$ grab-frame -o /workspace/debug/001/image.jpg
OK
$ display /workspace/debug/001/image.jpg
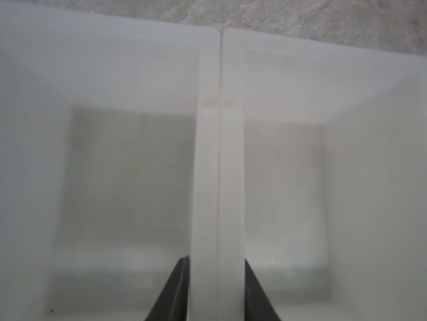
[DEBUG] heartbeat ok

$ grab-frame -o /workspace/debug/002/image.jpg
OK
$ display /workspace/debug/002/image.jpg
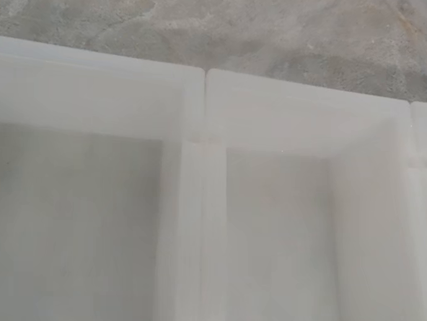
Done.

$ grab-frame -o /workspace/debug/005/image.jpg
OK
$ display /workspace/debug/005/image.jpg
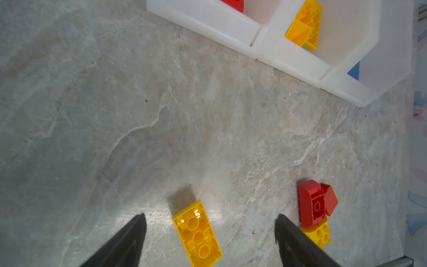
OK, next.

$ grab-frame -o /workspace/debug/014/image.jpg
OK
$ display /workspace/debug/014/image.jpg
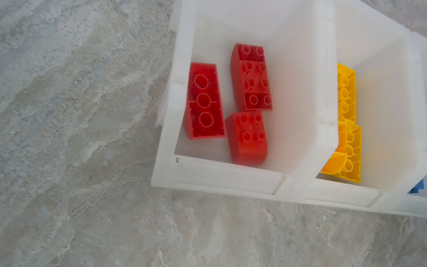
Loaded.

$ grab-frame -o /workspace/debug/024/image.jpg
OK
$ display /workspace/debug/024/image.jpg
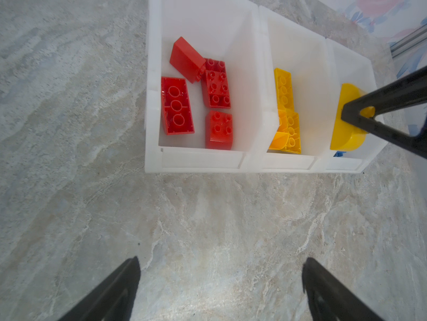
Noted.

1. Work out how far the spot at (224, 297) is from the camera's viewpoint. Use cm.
21.3 cm
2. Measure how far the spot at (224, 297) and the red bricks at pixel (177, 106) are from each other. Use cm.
22.0 cm
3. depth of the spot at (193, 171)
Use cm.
19.7 cm
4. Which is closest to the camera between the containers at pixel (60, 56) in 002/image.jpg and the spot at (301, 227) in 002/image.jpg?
The containers at pixel (60, 56) in 002/image.jpg
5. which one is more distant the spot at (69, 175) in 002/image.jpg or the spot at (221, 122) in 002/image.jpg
The spot at (69, 175) in 002/image.jpg
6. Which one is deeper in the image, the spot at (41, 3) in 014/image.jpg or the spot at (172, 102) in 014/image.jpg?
The spot at (41, 3) in 014/image.jpg
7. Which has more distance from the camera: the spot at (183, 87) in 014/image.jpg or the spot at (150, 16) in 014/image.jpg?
The spot at (150, 16) in 014/image.jpg
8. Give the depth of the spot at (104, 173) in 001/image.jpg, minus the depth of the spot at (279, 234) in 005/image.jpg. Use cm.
5.6 cm
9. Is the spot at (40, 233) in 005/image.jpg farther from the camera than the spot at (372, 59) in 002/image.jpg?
No
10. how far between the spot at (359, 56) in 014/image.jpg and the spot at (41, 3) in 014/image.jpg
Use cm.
31.6 cm
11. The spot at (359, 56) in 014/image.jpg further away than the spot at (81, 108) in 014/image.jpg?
Yes
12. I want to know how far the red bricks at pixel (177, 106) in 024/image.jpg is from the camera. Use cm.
21.3 cm
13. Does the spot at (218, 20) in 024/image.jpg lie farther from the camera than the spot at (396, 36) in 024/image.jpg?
No
